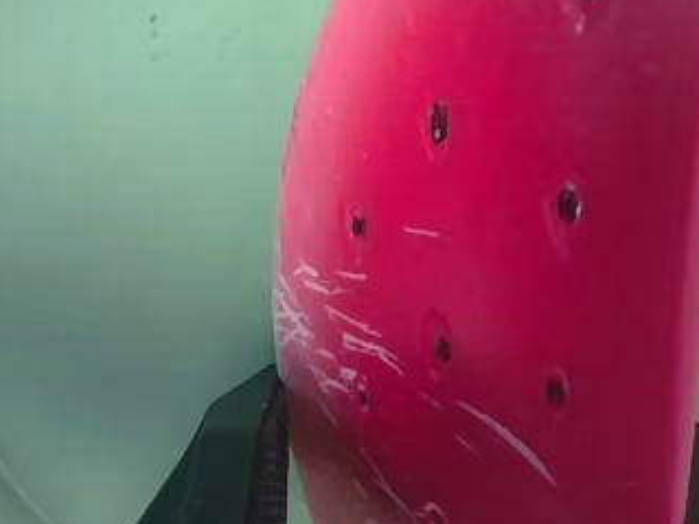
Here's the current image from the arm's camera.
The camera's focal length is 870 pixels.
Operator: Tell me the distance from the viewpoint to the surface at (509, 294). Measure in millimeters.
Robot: 83 mm
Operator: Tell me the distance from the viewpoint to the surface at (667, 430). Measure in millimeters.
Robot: 73 mm
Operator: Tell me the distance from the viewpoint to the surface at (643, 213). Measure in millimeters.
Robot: 71 mm
